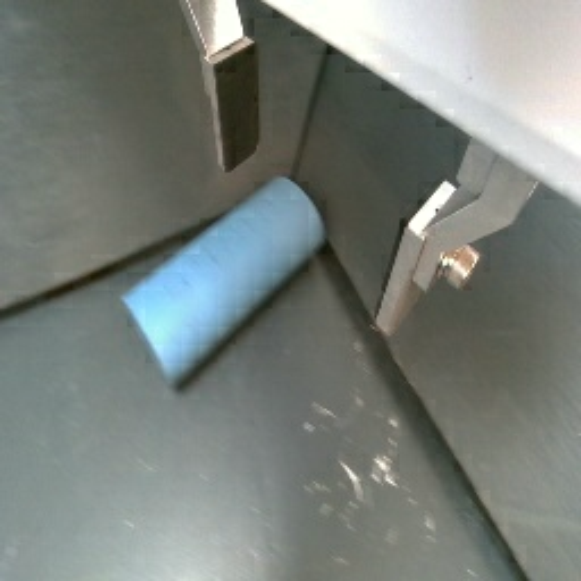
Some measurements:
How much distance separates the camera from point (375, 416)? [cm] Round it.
Maybe 17 centimetres.
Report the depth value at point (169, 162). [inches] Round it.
Close to 8 inches.
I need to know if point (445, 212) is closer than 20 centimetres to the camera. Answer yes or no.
Yes
